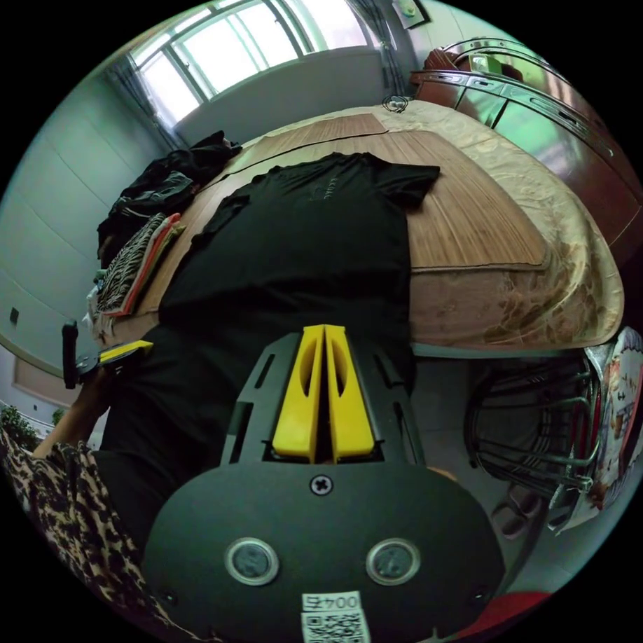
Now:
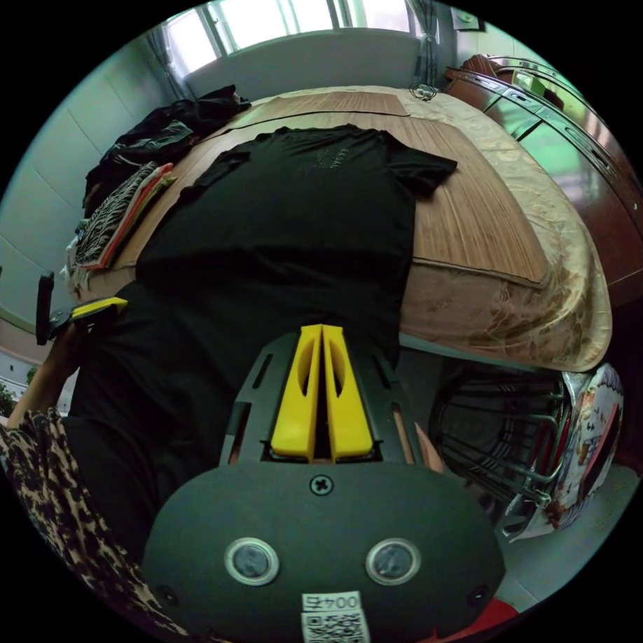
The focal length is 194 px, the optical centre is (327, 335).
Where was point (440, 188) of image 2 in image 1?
[427, 196]
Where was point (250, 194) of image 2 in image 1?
[255, 235]
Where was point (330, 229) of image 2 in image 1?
[331, 256]
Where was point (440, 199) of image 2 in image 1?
[429, 208]
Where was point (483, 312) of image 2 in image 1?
[492, 306]
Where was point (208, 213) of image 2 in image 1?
[220, 257]
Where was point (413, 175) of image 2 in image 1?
[400, 190]
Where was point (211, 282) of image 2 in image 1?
[231, 320]
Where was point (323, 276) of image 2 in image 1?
[331, 300]
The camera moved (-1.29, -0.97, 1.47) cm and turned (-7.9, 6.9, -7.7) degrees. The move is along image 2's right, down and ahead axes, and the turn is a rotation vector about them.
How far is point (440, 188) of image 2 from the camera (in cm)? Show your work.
Match in image 1: (427, 196)
Lens distortion: too large to triangulate
Estimated depth ≈ 28.8 cm
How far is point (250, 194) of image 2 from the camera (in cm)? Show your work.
Match in image 1: (255, 235)
Lens distortion: too large to triangulate
Estimated depth ≈ 32.9 cm
